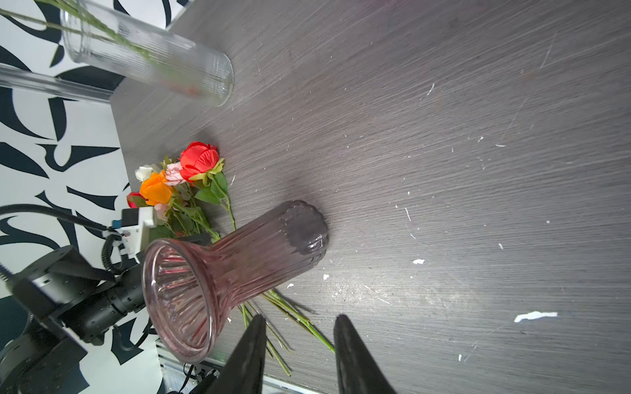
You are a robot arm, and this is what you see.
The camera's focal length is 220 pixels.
Looking from the bottom of the picture upward, is the red rose at (200, 156) seen later than the vase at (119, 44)?
No
If the robot collected items in top-down order as shown in the photo, which of the vase or the red rose at (200, 156) would be collected later?
The red rose
To make the vase as far from the camera as the red rose at (200, 156), which way would the vase need to move, away from the camera or toward the camera?
Away from the camera
If this were one lens of a stereo pair, which would show the smaller disparity between left and right images: the vase or the red rose at (200, 156)?
The red rose
